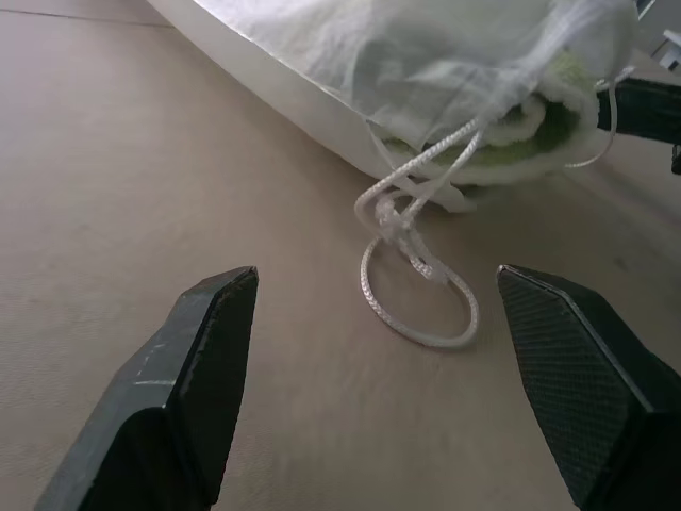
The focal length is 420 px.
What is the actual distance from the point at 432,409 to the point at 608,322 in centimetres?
7.3

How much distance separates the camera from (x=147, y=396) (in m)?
0.058

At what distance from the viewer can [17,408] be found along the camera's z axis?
93 millimetres

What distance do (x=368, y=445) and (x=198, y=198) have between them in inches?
3.99

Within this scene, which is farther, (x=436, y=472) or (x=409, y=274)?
(x=409, y=274)

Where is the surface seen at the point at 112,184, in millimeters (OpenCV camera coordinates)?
(-79, -25, 145)

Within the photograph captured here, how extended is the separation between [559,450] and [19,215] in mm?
152

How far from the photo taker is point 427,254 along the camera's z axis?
170 mm

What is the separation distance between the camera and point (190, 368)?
62mm

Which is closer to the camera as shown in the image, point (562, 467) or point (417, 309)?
point (562, 467)

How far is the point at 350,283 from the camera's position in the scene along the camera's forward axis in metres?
0.153

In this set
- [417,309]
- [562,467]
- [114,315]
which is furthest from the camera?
[417,309]

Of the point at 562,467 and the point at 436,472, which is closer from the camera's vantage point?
the point at 562,467

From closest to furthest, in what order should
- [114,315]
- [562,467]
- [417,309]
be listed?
[562,467] < [114,315] < [417,309]

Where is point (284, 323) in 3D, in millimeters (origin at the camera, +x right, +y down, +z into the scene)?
(-18, 21, 133)

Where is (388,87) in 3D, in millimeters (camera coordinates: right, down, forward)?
(17, -61, 150)

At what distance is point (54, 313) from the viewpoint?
0.360 feet

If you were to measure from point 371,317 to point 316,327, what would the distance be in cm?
2.2

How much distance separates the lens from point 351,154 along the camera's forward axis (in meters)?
0.176

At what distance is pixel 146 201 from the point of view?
145 millimetres

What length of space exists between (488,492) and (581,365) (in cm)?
7.0

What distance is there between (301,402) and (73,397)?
56 mm

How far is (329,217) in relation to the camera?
16.9 cm
